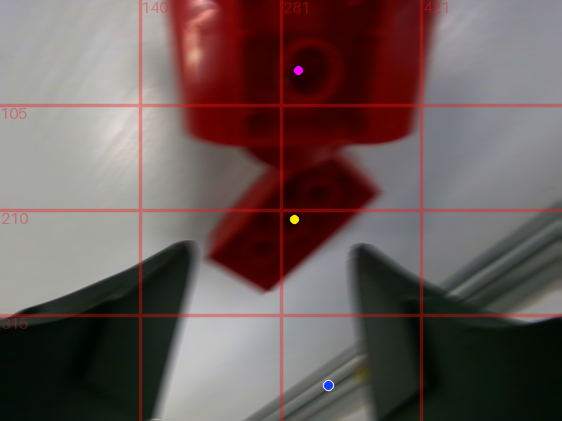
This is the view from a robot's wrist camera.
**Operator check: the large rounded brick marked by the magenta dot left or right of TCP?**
Right.

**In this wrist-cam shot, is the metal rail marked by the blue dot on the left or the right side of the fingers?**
Right.

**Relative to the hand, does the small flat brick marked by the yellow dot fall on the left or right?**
Right.

